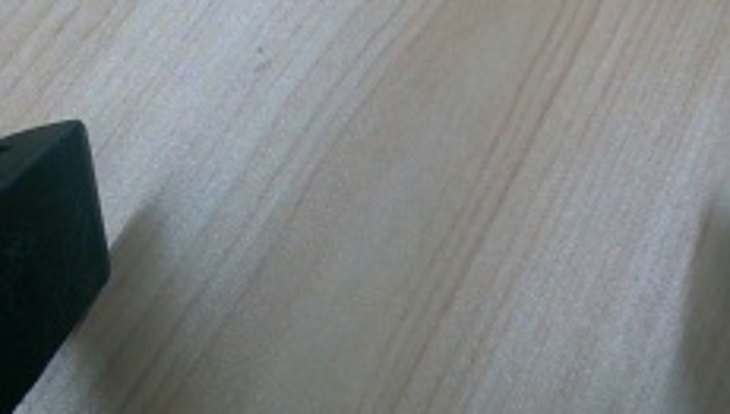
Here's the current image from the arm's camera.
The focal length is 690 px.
The depth at the spot at (627, 134) is 10 centimeters.
The image puts the spot at (690, 248) at a depth of 10 centimeters.
Judging by eye, the spot at (513, 178) is 10 centimeters from the camera.
From the lens, the spot at (548, 222) is about 10 centimeters away.
The spot at (690, 248) and the spot at (497, 156) sit about 3 centimeters from each other.
The depth at the spot at (497, 156) is 10 centimeters.
Seen from the camera, the spot at (690, 219) lies at a depth of 10 centimeters.
The spot at (90, 380) appears at a camera distance of 9 centimeters.
